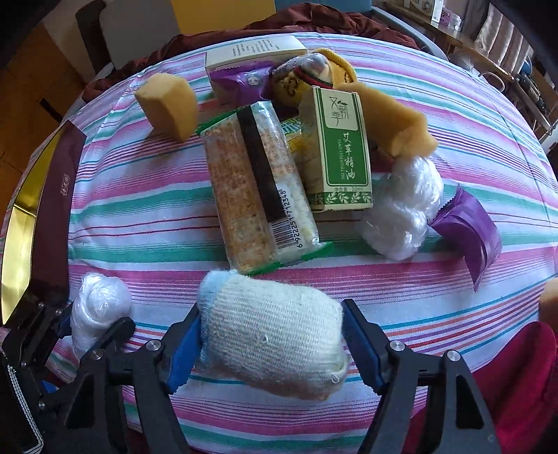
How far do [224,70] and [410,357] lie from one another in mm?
229

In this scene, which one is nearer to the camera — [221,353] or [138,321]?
[221,353]

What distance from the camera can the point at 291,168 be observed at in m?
0.11

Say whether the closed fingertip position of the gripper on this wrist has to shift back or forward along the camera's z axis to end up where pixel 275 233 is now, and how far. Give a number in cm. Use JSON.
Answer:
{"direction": "back", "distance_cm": 2.3}

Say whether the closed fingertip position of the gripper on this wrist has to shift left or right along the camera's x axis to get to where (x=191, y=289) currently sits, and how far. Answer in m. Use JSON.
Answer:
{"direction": "left", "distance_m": 0.055}

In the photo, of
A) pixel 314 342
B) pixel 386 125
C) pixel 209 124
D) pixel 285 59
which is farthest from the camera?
pixel 285 59

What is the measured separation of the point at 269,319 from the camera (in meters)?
0.08

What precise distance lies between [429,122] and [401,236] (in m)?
0.17

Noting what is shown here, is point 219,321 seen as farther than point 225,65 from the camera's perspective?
No

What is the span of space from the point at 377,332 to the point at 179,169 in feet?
0.59

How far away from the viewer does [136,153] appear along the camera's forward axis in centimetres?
17.7

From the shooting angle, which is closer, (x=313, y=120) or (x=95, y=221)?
(x=313, y=120)

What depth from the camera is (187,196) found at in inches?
5.97

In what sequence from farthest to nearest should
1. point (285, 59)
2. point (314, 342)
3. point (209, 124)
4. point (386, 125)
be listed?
1. point (285, 59)
2. point (209, 124)
3. point (386, 125)
4. point (314, 342)

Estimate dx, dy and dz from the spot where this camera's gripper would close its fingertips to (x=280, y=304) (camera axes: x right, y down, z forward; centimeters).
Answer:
(0.1, -1.2, -4.3)

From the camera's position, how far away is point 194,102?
0.494 ft

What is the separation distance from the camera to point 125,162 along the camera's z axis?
0.576 feet

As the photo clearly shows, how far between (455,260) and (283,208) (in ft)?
0.43

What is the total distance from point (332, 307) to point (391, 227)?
5.7cm

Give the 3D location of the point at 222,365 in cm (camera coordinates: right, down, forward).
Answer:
(-2.3, 5.4, 8.4)

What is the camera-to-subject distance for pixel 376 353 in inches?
2.64

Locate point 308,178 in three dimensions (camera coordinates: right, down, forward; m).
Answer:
(0.018, -0.035, 0.111)

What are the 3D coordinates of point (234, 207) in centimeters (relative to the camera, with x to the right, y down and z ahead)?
(-2.1, -2.0, 11.3)

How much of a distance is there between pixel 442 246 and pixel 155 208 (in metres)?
0.22

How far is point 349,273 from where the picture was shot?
12.3 cm

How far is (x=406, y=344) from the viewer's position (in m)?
0.10

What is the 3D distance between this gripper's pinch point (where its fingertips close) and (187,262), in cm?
6.4
